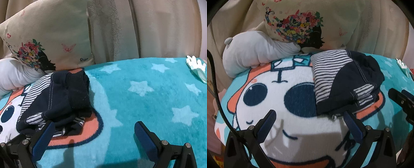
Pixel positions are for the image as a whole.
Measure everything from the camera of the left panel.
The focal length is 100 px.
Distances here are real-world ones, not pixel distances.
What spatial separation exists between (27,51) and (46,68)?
3.82 inches

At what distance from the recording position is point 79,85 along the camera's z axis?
160 millimetres

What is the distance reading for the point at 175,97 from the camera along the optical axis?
16.3 cm

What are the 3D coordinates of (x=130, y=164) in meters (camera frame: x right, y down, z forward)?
(0.040, 0.104, 0.092)

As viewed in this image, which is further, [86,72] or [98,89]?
[86,72]

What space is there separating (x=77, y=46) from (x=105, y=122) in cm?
22.5

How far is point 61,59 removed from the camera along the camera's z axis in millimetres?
279

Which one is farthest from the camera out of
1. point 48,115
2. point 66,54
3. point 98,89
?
point 66,54

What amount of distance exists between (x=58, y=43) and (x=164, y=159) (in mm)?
309

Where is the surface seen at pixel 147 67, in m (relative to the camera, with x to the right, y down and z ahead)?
(0.131, -0.052, 0.265)

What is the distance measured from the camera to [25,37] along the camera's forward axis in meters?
0.189

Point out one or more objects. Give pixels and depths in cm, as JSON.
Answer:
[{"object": "pillow", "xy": [52, 37], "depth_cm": 21.5}]

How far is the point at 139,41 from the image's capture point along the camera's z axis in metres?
0.310

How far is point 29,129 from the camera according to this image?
12.8cm

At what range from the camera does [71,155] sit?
0.113m

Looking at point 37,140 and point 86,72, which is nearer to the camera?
point 37,140

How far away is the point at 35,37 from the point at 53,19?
75 mm

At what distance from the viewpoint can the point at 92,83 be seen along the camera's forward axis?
0.250m
